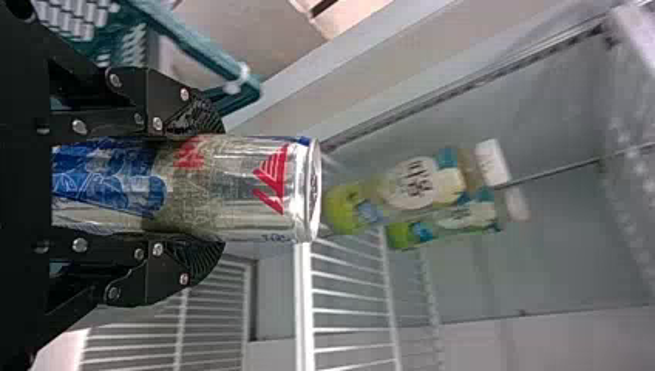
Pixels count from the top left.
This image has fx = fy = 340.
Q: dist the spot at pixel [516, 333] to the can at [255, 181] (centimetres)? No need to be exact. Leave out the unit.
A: 49
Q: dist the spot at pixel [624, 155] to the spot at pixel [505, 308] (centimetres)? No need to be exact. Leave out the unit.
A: 27
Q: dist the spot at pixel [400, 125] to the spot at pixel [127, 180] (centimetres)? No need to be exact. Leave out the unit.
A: 28
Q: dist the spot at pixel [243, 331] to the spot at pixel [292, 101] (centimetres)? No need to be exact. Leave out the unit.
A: 63
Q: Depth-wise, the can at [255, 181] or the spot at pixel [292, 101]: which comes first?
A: can at [255, 181]
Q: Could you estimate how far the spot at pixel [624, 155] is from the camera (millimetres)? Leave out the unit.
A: 333
